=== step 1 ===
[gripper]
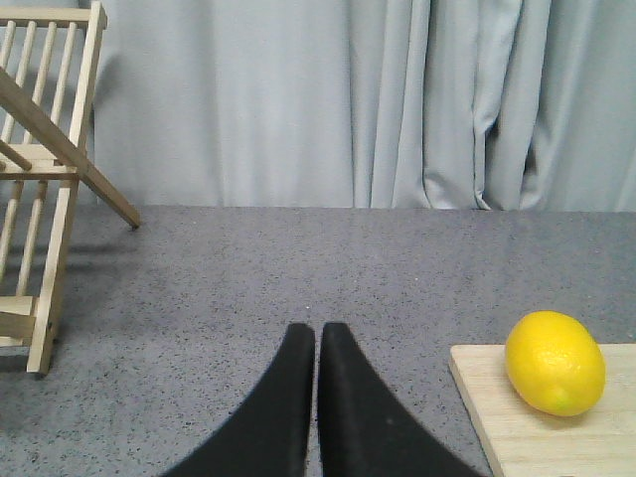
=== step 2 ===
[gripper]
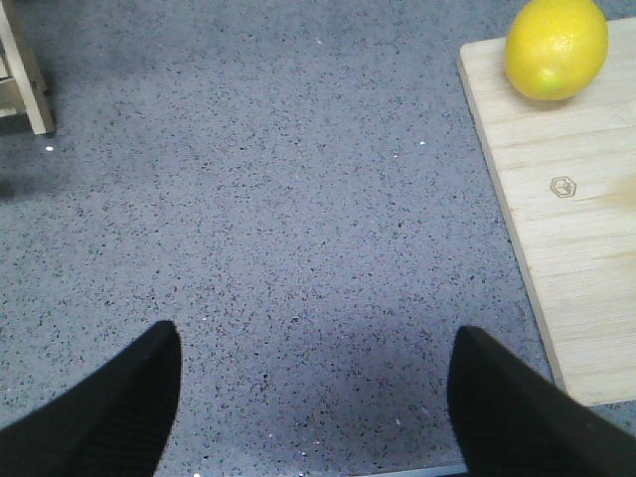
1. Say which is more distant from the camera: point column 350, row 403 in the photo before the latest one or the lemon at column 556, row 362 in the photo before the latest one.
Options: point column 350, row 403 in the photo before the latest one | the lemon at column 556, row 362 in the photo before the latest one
the lemon at column 556, row 362 in the photo before the latest one
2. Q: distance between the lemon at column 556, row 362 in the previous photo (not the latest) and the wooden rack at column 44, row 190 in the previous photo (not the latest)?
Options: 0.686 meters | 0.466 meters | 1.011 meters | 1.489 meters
0.466 meters
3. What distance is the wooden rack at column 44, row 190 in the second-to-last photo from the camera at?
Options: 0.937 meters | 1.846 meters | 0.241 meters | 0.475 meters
0.475 meters
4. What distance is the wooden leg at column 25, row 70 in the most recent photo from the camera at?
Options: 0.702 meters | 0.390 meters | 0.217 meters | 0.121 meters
0.390 meters
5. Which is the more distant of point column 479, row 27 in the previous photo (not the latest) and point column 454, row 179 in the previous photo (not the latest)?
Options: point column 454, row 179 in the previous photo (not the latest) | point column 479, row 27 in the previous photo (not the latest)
point column 454, row 179 in the previous photo (not the latest)
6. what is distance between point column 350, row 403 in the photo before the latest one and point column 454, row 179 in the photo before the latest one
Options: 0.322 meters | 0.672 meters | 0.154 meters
0.672 meters
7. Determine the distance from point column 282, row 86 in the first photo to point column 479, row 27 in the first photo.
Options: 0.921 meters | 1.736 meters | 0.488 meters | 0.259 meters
0.259 meters
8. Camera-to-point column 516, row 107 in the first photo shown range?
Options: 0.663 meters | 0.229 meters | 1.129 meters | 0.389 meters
0.663 meters
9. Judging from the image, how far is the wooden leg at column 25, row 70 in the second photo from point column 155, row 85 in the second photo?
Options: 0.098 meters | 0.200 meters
0.098 meters
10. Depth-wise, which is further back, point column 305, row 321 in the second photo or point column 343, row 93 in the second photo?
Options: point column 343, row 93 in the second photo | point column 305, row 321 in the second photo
point column 343, row 93 in the second photo
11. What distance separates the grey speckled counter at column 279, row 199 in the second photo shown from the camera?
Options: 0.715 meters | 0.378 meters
0.378 meters
